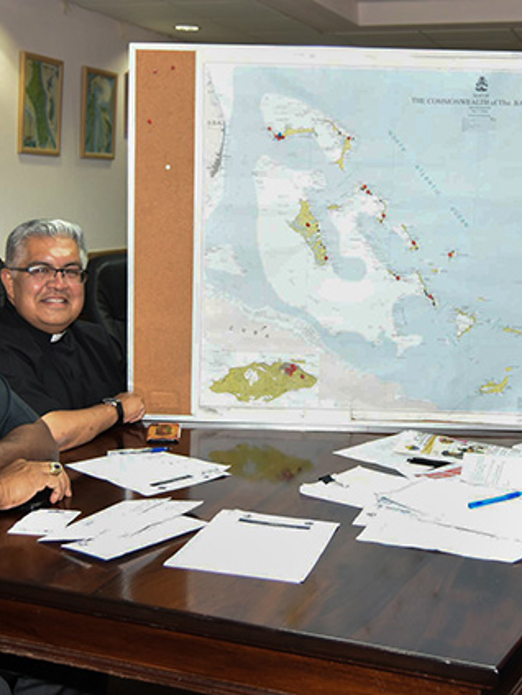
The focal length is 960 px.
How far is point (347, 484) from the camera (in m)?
1.96
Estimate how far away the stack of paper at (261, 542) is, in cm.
160.8
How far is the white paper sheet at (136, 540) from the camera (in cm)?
162.0
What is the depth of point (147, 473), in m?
2.03
